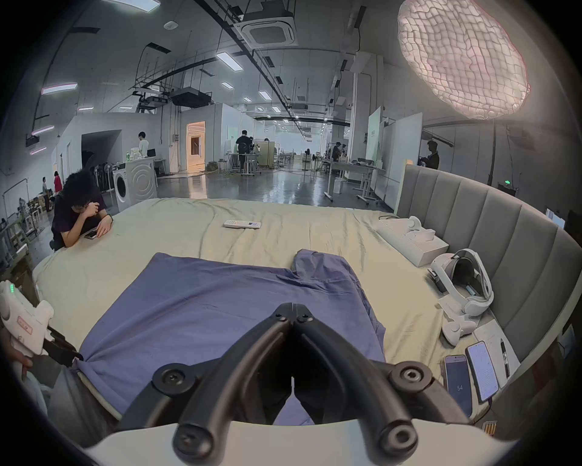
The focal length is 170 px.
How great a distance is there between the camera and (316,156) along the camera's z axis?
615.4cm

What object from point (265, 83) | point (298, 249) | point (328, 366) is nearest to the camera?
point (328, 366)

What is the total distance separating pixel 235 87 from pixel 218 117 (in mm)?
1573

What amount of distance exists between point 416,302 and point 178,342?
0.567 m

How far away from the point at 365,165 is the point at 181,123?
7638mm

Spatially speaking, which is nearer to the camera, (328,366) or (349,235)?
(328,366)

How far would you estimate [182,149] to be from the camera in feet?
19.812

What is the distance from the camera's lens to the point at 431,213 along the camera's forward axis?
2.181ft

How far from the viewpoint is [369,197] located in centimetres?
361.0

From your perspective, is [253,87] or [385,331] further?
[253,87]

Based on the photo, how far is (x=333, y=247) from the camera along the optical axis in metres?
0.611

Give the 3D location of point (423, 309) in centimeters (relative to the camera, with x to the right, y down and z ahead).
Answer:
(34.3, 19.8, 33.5)

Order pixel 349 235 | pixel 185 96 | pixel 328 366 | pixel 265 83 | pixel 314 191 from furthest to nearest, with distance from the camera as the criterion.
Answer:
pixel 265 83
pixel 185 96
pixel 314 191
pixel 349 235
pixel 328 366

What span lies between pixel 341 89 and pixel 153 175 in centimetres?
705.2

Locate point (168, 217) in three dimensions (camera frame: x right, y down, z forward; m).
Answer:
(-0.658, -0.083, 0.771)

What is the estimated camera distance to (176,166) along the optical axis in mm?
6117

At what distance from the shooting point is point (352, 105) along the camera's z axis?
4.778m

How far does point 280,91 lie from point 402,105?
4907 millimetres

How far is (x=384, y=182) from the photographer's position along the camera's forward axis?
343.9cm

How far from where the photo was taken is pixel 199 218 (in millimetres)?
773

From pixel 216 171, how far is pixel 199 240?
6.579 m

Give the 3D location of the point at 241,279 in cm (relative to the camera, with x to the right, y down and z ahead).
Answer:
(-12.9, 12.0, 42.5)

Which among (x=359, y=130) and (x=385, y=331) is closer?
(x=385, y=331)
